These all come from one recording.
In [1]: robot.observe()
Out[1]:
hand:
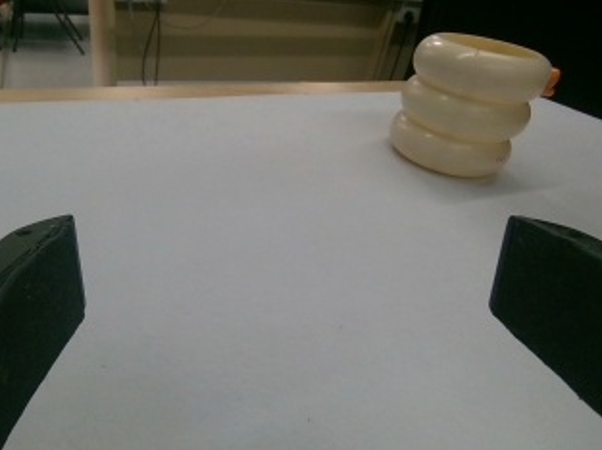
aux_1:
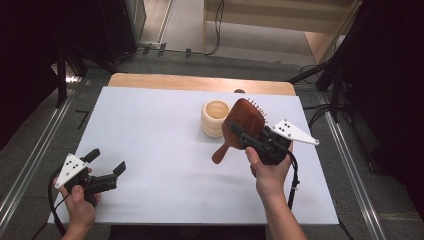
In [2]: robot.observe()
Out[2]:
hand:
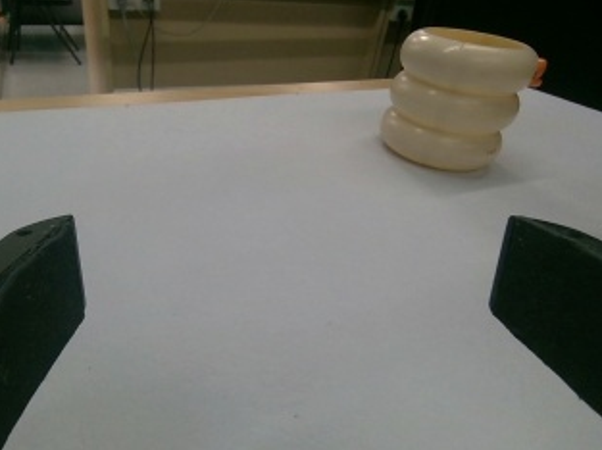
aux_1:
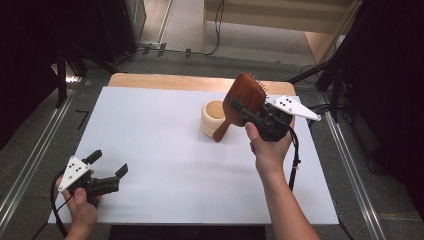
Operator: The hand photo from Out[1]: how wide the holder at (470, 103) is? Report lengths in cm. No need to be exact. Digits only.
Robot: 10
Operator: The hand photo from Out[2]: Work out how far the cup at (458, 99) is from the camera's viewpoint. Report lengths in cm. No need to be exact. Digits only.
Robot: 32
